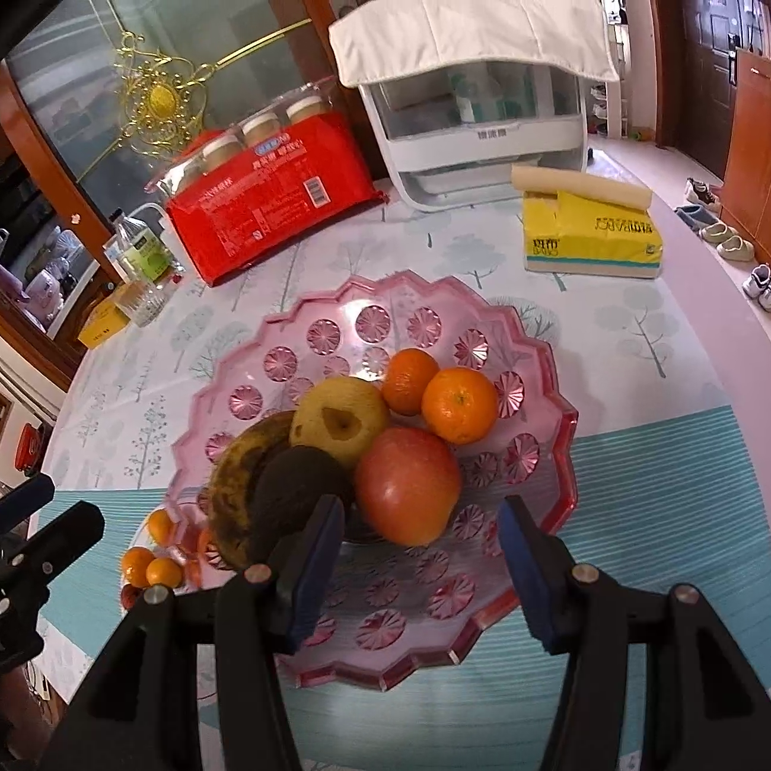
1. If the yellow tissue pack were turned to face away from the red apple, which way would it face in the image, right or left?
right
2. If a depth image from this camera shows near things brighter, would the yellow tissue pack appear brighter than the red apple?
no
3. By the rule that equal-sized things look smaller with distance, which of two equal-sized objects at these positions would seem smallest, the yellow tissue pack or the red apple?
the yellow tissue pack
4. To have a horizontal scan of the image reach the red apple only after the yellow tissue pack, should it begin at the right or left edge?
right
